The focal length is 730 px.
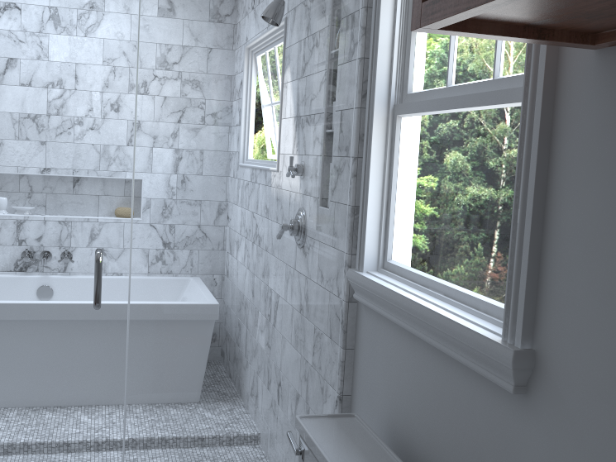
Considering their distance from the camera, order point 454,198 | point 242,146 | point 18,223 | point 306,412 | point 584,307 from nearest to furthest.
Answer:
point 584,307
point 306,412
point 18,223
point 242,146
point 454,198

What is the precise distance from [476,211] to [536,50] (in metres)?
11.5

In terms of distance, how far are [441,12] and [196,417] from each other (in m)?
4.63

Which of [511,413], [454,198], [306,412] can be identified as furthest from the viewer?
[454,198]

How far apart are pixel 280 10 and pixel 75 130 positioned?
2.07 meters

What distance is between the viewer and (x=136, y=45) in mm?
6866

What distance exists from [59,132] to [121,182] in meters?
0.68

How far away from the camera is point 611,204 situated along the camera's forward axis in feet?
4.20

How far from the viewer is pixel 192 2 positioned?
23.8 feet

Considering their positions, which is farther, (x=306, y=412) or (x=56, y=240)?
(x=56, y=240)

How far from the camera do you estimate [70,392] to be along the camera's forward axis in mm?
5077

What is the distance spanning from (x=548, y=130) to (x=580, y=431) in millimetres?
568

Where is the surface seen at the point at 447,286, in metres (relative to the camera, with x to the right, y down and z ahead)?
(0.37, 0.15, 1.94)

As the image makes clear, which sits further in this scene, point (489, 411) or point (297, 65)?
point (297, 65)

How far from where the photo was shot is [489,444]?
1.65 m

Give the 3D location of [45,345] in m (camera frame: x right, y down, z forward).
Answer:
(-1.83, 0.80, 5.06)

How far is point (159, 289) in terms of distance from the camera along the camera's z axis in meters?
6.20

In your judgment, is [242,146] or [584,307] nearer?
[584,307]

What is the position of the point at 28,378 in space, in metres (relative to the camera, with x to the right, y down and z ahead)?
(-1.92, 1.02, 4.99)

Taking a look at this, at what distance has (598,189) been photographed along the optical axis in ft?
4.31

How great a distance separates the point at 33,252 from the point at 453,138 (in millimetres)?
8730

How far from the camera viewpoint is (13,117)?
6.22 m

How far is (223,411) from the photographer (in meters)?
5.51
